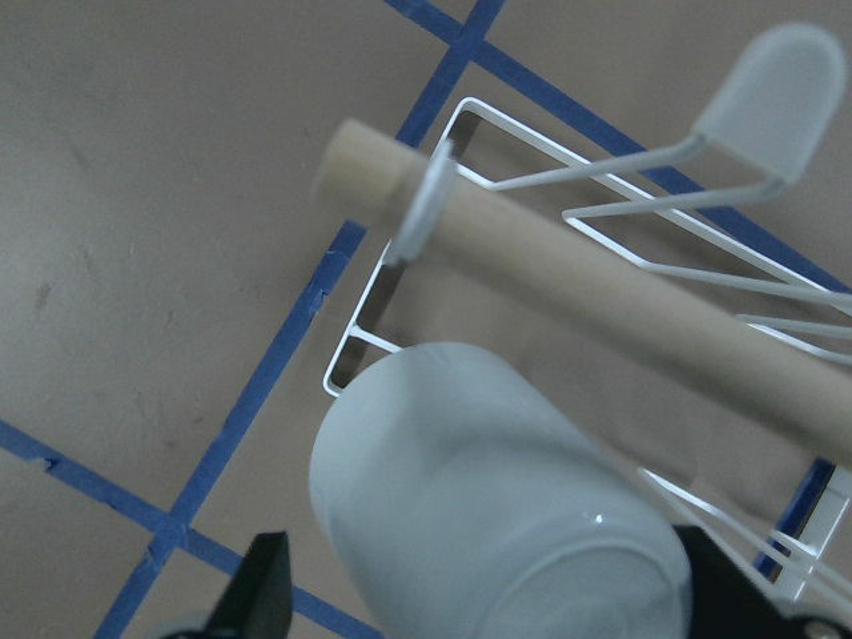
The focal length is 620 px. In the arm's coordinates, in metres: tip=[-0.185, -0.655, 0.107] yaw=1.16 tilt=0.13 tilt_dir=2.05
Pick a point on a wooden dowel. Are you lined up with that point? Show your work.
Wooden dowel: pixel (599, 293)
Going straight down, the gripper lands at: (436, 451)
Gap right in the picture ~ 0.008 m
Gap up in the picture ~ 0.061 m
Picture right, in the arm's axes = (cos(yaw), sin(yaw)) = (cos(1.16), sin(1.16)) = (0.399, 0.917)
Picture up, in the arm's axes = (-sin(yaw), cos(yaw)) = (-0.917, 0.399)
Move = gap right * picture right + gap up * picture up = 0.008 * (0.399, 0.917) + 0.061 * (-0.917, 0.399) = (-0.053, 0.032) m
Goal = tip + move = (-0.185, -0.655) + (-0.053, 0.032) = (-0.238, -0.623) m
Distance to move = sqrt((-0.053)**2 + 0.032**2) = 0.062 m
Lined up (within 0.02 m)? 0.062 >= 0.02, so no
